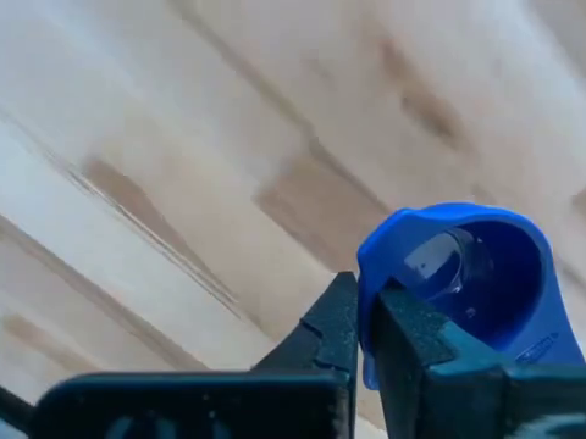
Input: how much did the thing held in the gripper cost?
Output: i can't tell its price from a photo.
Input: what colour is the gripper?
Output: the gripper is black.
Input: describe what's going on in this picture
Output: a black gripper at the bottom of the view seems to be holding a blue cup-like object by its rim. behind it is a light wooden surface with darker brown patches, and it looks blurry.
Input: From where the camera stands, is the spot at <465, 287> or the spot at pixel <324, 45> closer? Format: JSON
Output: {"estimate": "spot at <465, 287>"}
